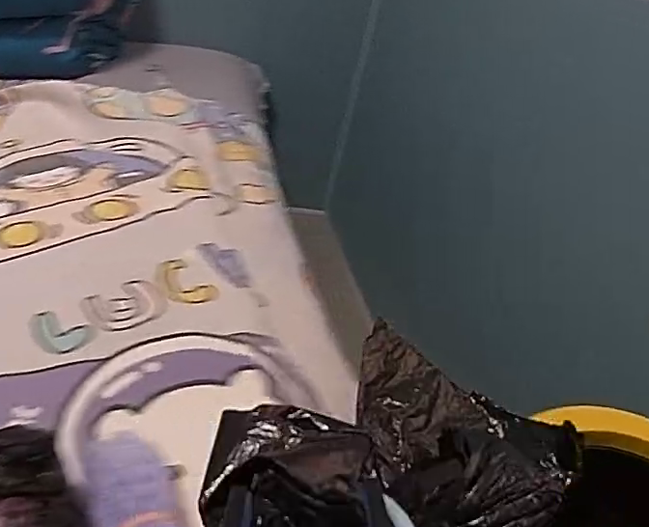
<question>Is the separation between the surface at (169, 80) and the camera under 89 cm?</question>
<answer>No.</answer>
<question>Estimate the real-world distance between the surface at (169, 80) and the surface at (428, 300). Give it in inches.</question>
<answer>26.4 in.</answer>
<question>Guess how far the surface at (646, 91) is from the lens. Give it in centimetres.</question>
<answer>60.1 cm.</answer>
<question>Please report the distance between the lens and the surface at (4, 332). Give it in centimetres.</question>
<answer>35.8 cm.</answer>
